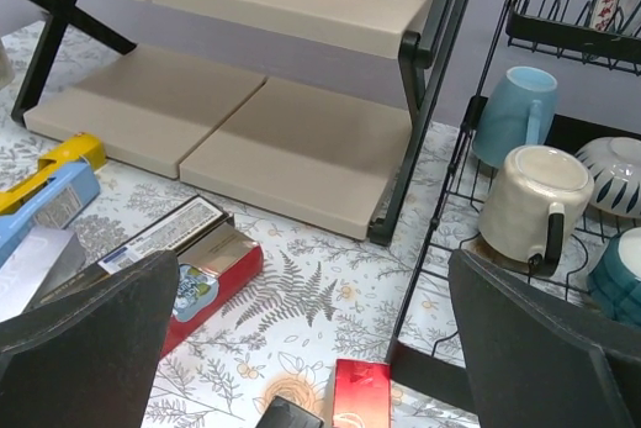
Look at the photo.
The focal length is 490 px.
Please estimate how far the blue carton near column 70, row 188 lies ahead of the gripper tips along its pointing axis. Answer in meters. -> 0.253 meters.
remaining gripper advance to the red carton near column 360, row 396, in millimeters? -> 33 millimeters.
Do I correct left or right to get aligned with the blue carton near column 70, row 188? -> Left.
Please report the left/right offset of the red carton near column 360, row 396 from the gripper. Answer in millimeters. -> Right by 33 millimeters.
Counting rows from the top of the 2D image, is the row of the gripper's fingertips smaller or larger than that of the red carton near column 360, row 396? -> Smaller.
